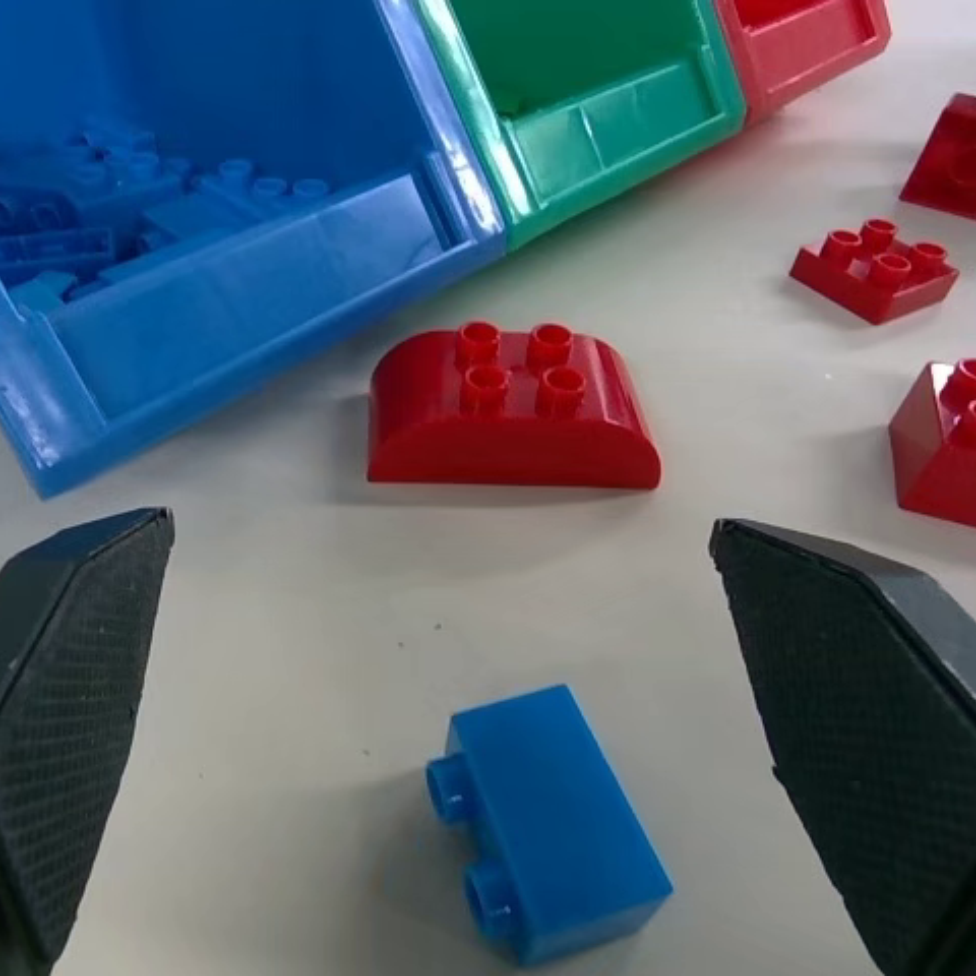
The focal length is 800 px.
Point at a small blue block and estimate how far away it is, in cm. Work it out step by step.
Position in the image: (566, 879)
Opposite edges: (480, 856), (618, 787)
Span in the image = √((618 − 480)² + (856 − 787)²) = 154 px
Real span ≈ 2.1 cm
Depth = focal length × real span / span in the image = 800 × 2.1 / 154 = 10.9 cm
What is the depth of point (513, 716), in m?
0.12
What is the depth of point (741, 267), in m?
0.24
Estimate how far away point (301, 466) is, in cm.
17.7
